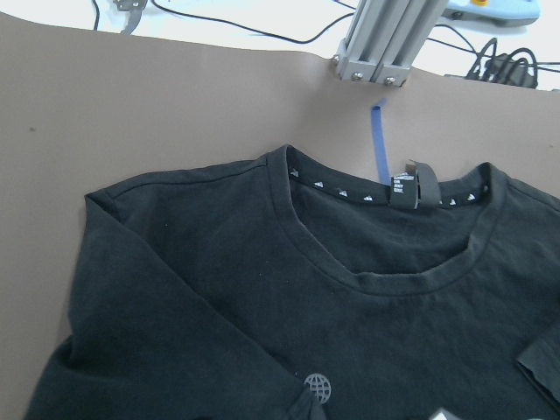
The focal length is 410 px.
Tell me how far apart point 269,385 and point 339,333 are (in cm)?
5.7

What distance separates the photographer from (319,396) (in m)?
0.249

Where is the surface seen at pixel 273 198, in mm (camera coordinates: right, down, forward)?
(-5, -11, 303)

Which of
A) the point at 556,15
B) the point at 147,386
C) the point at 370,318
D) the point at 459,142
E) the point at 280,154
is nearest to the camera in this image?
the point at 147,386

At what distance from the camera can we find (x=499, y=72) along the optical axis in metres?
0.527

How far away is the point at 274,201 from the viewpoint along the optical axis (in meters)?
0.302

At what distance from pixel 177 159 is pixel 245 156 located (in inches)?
2.12

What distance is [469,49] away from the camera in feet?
2.057

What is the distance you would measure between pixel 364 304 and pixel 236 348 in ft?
0.304

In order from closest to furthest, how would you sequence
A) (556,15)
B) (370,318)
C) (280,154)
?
1. (370,318)
2. (280,154)
3. (556,15)

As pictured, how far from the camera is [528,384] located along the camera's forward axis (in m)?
0.276

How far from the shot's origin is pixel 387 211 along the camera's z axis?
0.326 m

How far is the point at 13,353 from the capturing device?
0.233m

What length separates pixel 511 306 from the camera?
0.993 ft

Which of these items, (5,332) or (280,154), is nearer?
(5,332)

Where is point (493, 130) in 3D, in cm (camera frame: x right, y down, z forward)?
(20.8, -8.0, 39.9)

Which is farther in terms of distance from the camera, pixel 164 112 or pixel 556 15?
pixel 556 15

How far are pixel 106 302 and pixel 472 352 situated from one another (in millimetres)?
244

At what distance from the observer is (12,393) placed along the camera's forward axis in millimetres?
224

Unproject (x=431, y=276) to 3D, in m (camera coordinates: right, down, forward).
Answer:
(0.112, 0.047, 0.300)

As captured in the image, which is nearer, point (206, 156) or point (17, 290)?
point (17, 290)

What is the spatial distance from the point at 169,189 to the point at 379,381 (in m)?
0.191

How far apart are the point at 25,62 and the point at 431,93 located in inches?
14.45
